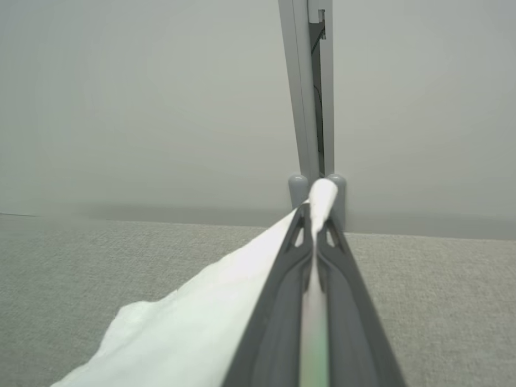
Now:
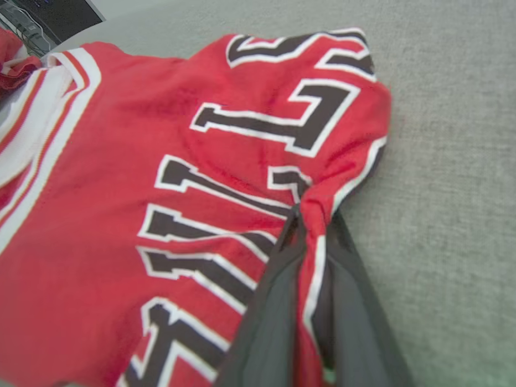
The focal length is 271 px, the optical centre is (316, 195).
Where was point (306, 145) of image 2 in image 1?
out of view
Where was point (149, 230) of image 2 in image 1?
out of view
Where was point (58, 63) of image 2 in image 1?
out of view
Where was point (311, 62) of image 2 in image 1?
out of view
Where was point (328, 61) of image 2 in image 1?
out of view
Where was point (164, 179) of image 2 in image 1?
out of view
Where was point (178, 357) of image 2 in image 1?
out of view
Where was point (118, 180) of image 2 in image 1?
out of view
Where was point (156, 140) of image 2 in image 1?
out of view
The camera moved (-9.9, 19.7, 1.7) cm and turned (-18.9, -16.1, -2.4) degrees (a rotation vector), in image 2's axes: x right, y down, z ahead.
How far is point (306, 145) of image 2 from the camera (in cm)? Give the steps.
In image 1: out of view, so can't triangulate
Depth: about 9.0 cm
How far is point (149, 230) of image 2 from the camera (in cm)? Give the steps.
In image 1: out of view, so can't triangulate
Depth: about 9.1 cm
